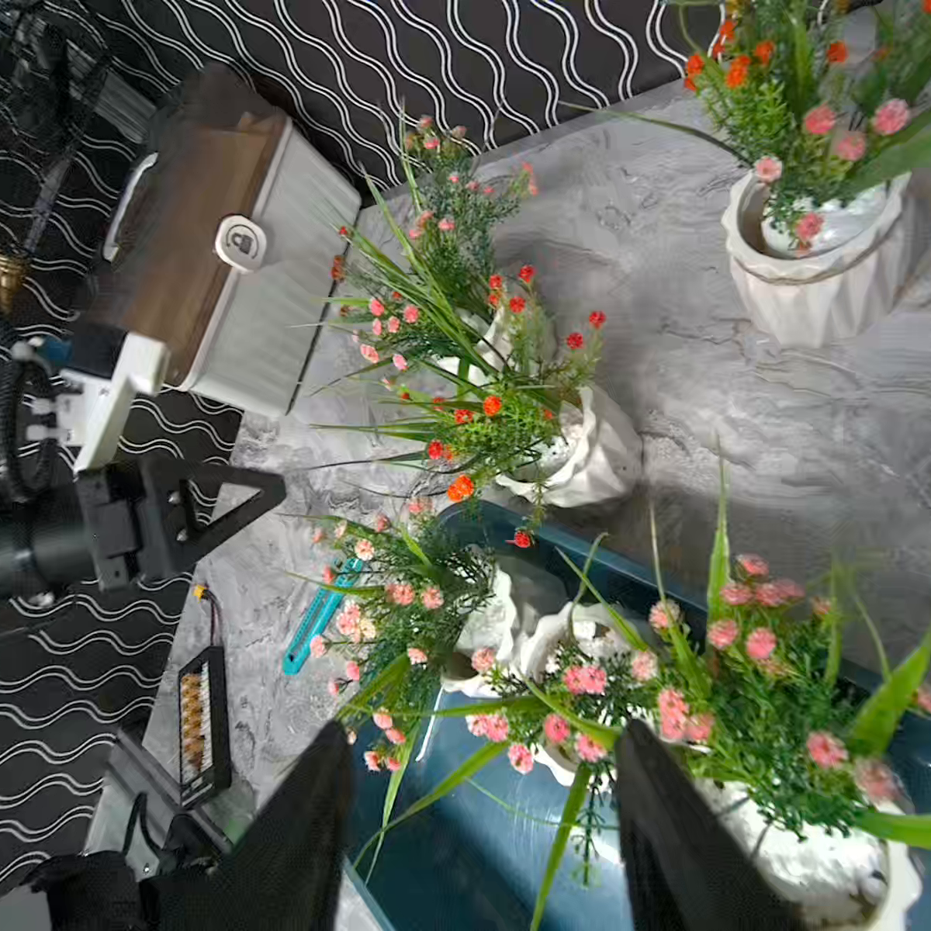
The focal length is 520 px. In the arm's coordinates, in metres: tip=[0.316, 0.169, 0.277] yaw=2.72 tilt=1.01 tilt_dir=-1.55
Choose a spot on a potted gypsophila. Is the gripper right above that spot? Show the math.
Potted gypsophila: pixel (821, 111)
Where the gripper would land: (749, 717)
Error right in the image ~ 0.088 m
Error up in the image ~ 0.203 m
Image right, in the arm's axes = (cos(yaw), sin(yaw)) = (cos(2.72), sin(2.72)) = (-0.912, 0.409)
Image up, in the arm's axes = (-sin(yaw), cos(yaw)) = (-0.409, -0.912)
Move = error right * image right + error up * image up = 0.088 * (-0.912, 0.409) + 0.203 * (-0.409, -0.912) = (-0.163, -0.149) m
Target = tip + move = (0.316, 0.169) + (-0.163, -0.149) = (0.153, 0.020) m
Length of the move = sqrt((-0.163)**2 + (-0.149)**2) = 0.221 m
Lined up (within 0.02 m)? 0.221 >= 0.02, so no
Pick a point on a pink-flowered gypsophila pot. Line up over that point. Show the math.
Pink-flowered gypsophila pot: pixel (815, 295)
Where the gripper would land: (749, 717)
Error right in the image ~ 0.077 m
Error up in the image ~ 0.199 m
Image right, in the arm's axes = (cos(yaw), sin(yaw)) = (cos(2.72), sin(2.72)) = (-0.912, 0.409)
Image up, in the arm's axes = (-sin(yaw), cos(yaw)) = (-0.409, -0.912)
Move = error right * image right + error up * image up = 0.077 * (-0.912, 0.409) + 0.199 * (-0.409, -0.912) = (-0.152, -0.150) m
Target = tip + move = (0.316, 0.169) + (-0.152, -0.150) = (0.164, 0.019) m
Length of the move = sqrt((-0.152)**2 + (-0.150)**2) = 0.214 m
Lined up already (within 0.02 m)? 0.214 >= 0.02, so no
